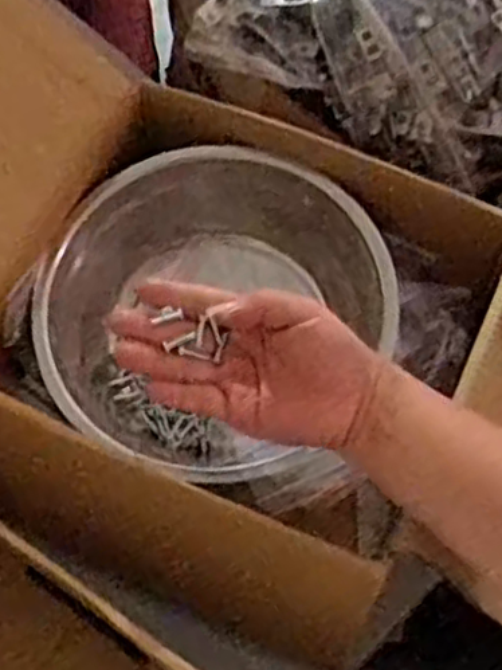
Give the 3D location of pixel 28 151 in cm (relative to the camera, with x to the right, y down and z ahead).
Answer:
(-15.5, -12.8, 63.8)

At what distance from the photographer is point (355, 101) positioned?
78.1cm

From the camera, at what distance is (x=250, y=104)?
0.780m

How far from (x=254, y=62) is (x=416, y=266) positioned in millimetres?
224

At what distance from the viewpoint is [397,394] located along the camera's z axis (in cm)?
52.2

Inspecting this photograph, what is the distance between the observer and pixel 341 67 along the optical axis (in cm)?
77.3

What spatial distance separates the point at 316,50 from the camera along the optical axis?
2.548 ft

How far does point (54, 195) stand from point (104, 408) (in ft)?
0.519

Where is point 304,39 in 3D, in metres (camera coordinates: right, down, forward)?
(0.045, -0.251, 0.781)

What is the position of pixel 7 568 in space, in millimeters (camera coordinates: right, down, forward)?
(-170, 163, 631)

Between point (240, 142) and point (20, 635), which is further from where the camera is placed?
point (240, 142)

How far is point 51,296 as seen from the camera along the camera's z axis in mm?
649

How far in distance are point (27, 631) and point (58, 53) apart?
0.400 metres

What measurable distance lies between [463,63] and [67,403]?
41.3 cm

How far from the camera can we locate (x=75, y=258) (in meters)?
0.652

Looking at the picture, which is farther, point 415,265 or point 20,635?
point 415,265

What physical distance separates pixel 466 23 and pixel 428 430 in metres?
0.384

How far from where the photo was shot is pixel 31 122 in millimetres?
637

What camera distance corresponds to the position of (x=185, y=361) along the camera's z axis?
1.744 ft

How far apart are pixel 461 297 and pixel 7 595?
39.6 cm
